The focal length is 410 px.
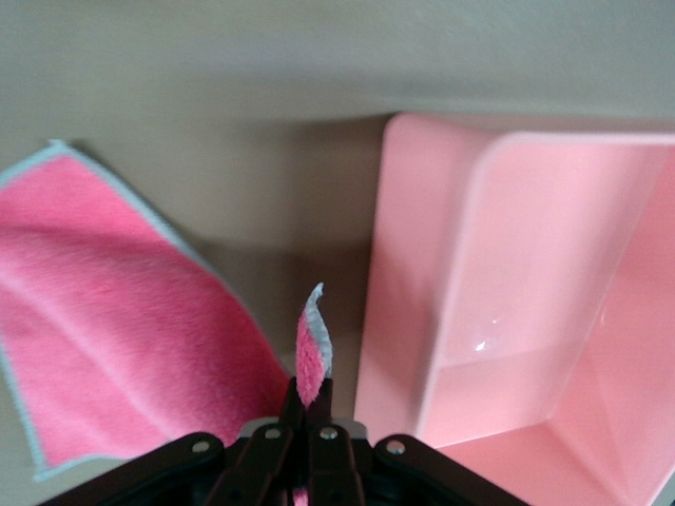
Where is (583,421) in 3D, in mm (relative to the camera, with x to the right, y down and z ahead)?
(231, 158, 383)

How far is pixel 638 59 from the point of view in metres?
0.25

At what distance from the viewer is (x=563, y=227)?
11.76 inches

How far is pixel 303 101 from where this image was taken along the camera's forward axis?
207mm

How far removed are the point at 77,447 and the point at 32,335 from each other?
7.9cm

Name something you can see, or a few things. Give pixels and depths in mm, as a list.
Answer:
- bin (506, 306): 320 mm
- cloth (312, 359): 136 mm

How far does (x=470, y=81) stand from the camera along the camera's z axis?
228 mm

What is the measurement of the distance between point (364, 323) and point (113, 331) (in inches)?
6.24

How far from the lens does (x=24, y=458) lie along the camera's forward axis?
25.6cm

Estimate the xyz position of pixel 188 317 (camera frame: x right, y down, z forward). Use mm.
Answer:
(-69, 29, 186)

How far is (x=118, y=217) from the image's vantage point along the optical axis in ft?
0.62

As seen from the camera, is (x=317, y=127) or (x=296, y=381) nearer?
(x=296, y=381)

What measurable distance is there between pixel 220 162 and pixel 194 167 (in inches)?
0.52

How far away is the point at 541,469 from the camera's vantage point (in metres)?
0.38

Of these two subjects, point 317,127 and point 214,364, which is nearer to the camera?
point 214,364

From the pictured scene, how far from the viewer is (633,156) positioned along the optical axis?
0.29m

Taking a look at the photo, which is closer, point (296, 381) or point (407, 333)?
point (296, 381)

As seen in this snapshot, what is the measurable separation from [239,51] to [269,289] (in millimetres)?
133
